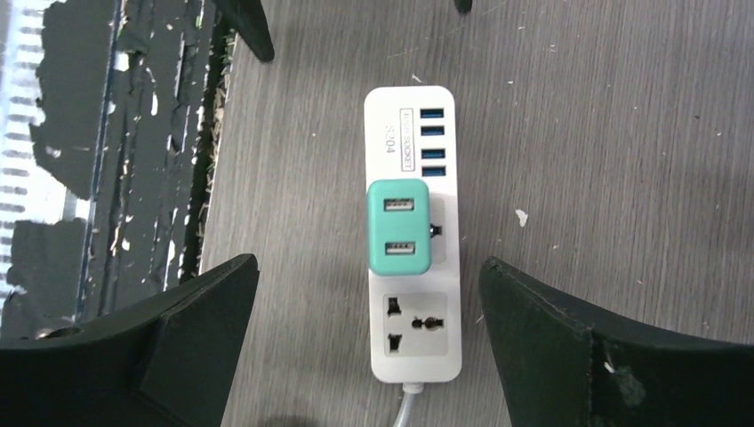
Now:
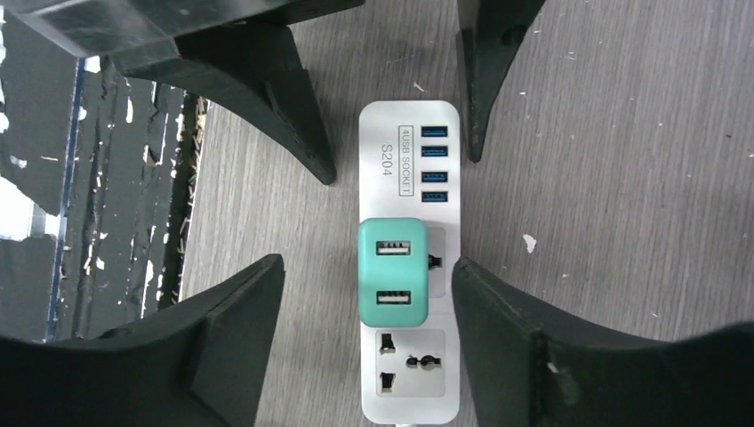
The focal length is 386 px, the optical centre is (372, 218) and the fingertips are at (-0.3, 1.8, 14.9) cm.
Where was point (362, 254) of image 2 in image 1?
[372, 210]
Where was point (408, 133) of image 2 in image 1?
[408, 115]
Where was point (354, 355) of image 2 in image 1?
[362, 324]
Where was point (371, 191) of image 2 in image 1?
[376, 167]
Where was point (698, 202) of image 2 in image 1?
[673, 177]
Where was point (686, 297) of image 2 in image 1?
[668, 264]
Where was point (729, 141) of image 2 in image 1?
[698, 122]
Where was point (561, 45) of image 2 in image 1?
[543, 39]
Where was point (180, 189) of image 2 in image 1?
[200, 176]
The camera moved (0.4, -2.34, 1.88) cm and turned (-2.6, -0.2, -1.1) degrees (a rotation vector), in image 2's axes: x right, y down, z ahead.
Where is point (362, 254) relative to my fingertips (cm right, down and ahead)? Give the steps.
Match in image 1: (372, 210)
Lens distortion: small
Corrected for the turn = (372, 210) rotated by (2.6, 0.2, 1.1) degrees = (374, 192)
Disparity in y = 192 − 254 = -62 px
Pixels from centre = 192 − 218 = -26 px
Depth = (focal length × move down − pixels from centre × move ahead) ÷ disparity = (386 × (-2.34) − (-26) × 1.88) ÷ (-62) = (-903.24 − (-48.88)) ÷ (-62) = -854.36 ÷ (-62) = 13.8 cm
Right of the camera = (x − centre x) × depth ÷ focal length = (362 − 372) × 13.8 ÷ 386 = -0.4 cm
Down from the camera = (y − centre y) × depth ÷ focal length = (254 − 218) × 13.8 ÷ 386 = 1.3 cm
Offset = (right, down, depth) − fingertips = (-0.4, 1.3, 13.8) − (-0.3, 1.8, 14.9) = (-0.1, -0.5, -1.1) cm
Between the fingers? maybe
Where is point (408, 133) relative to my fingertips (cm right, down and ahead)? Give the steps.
Match in image 1: (408, 115)
Lens distortion: small
Corrected for the turn = (408, 115) rotated by (2.6, 0.2, 1.1) degrees = (412, 97)
Disparity in y = 97 − 133 = -36 px
Pixels from centre = 97 − 218 = -121 px
Depth = (focal length × move down − pixels from centre × move ahead) ÷ disparity = (386 × (-2.34) − (-121) × 1.88) ÷ (-36) = (-903.24 − (-227.48)) ÷ (-36) = -675.76 ÷ (-36) = 18.8 cm
Right of the camera = (x − centre x) × depth ÷ focal length = (408 − 372) × 18.8 ÷ 386 = 1.8 cm
Down from the camera = (y − centre y) × depth ÷ focal length = (133 − 218) × 18.8 ÷ 386 = -4.1 cm
Offset = (right, down, depth) − fingertips = (1.8, -4.1, 18.8) − (-0.3, 1.8, 14.9) = (2.1, -5.9, 3.9) cm
Between the fingers? no
